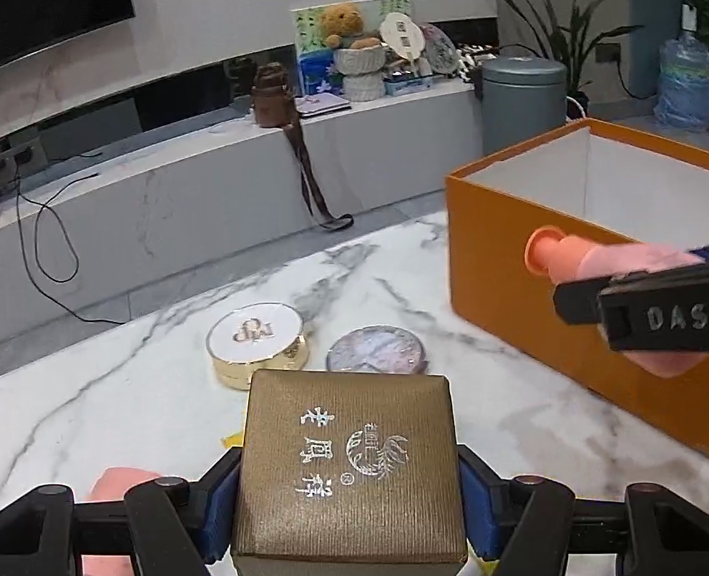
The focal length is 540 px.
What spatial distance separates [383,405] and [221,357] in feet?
0.873

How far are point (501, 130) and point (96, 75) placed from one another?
3.775 feet

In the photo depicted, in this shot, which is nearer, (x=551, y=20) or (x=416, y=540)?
(x=416, y=540)

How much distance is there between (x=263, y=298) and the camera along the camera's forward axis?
485 millimetres

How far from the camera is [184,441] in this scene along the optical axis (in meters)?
0.345

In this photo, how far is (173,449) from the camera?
34.0 centimetres

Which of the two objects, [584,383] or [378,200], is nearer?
[584,383]

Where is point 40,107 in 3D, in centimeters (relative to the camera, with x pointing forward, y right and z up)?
(127.0, -88.5, 53.0)

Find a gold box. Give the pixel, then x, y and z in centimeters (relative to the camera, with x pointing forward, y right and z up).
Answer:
[348,473], at (11.8, -0.1, -4.2)

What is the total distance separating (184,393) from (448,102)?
133.5 cm

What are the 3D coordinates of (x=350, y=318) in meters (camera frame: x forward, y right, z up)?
(0.442, -0.004, -0.025)

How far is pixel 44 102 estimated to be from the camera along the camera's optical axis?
4.158 ft

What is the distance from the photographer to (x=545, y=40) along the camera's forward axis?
1.669 m

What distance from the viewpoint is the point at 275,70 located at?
1325 mm

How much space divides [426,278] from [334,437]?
36.3cm

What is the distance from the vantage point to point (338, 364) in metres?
0.377

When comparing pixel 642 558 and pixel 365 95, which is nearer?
pixel 642 558

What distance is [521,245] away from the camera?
1.104ft
